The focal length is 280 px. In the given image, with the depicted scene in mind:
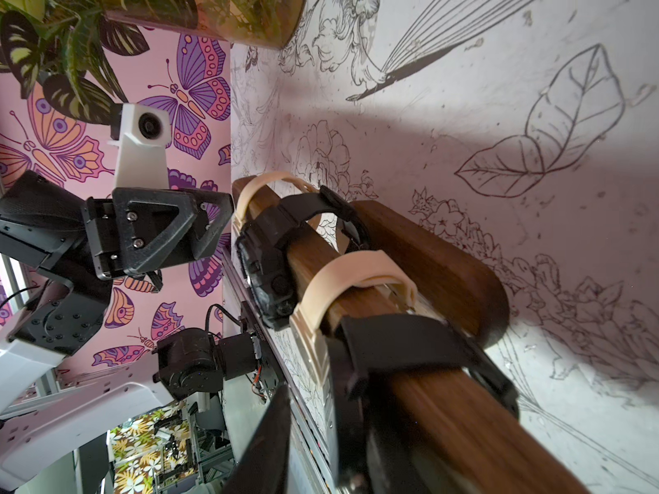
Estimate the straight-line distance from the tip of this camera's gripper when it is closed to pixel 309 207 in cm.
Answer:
8.8

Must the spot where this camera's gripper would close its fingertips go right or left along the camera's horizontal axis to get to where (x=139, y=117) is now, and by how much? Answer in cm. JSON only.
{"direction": "left", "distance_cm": 16.6}

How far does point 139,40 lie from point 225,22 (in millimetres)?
175

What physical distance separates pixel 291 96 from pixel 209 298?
0.610 metres

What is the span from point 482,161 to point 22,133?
0.693 metres

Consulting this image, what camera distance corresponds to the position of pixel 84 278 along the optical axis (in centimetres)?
28.6

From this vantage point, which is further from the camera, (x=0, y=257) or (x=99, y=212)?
(x=0, y=257)

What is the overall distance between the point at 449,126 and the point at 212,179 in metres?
0.605

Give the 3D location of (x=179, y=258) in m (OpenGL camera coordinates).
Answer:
(-0.143, -0.010, -0.261)

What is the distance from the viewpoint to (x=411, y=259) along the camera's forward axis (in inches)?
6.20

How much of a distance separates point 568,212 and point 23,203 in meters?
0.382

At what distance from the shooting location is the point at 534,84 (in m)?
0.119

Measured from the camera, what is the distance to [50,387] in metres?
0.602

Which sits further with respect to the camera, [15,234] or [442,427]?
[15,234]

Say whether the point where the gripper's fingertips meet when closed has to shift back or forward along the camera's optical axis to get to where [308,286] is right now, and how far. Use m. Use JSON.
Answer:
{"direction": "forward", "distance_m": 0.021}

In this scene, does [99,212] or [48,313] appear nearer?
[99,212]

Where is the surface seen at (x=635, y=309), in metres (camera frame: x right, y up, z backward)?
(0.108, -0.021, -0.101)

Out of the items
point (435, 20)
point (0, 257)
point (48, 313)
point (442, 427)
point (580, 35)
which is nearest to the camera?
point (442, 427)

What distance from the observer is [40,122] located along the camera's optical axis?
46.2 cm

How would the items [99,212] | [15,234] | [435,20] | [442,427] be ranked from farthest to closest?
[15,234], [99,212], [435,20], [442,427]

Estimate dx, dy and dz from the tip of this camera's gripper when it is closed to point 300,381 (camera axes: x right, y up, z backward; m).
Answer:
(-0.037, -0.115, -0.270)

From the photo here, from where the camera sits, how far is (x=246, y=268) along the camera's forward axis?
14.4cm

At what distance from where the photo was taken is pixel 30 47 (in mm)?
222

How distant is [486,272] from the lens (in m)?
0.139

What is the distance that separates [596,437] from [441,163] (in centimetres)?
13.1

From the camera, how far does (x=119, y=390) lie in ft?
1.209

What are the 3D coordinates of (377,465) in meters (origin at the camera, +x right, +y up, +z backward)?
(0.011, -0.049, -0.068)
